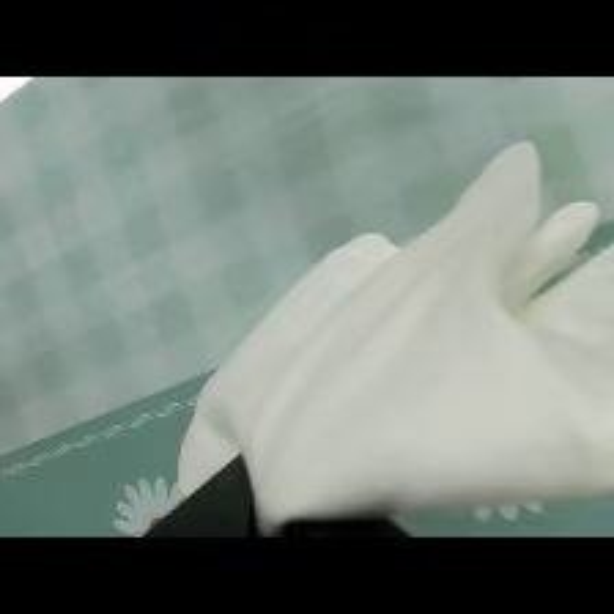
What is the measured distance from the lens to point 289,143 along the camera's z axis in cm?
50.6

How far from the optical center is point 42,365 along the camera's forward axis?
64.4 cm

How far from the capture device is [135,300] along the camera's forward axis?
58.7cm

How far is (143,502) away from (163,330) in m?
0.179

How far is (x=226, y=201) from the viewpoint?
0.535 metres

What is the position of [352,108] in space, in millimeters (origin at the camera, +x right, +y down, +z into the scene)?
(66, -179, 483)

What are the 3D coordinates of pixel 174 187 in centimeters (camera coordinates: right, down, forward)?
(-8.1, -13.5, 55.2)

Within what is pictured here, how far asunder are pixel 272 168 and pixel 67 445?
35.5 cm

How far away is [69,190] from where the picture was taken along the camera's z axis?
59.4 cm

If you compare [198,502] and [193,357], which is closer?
[198,502]

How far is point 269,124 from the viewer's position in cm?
51.0

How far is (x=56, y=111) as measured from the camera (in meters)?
0.588

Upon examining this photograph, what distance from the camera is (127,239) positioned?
57.9 centimetres

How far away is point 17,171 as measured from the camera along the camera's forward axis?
61.5 centimetres

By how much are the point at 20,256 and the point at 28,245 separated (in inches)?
0.61

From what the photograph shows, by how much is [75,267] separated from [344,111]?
0.958 feet

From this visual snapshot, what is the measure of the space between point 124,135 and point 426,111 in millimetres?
265

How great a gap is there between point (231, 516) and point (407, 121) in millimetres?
399

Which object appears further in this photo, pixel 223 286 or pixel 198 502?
pixel 223 286

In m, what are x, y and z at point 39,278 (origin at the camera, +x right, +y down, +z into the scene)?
(-0.225, -0.063, 0.624)
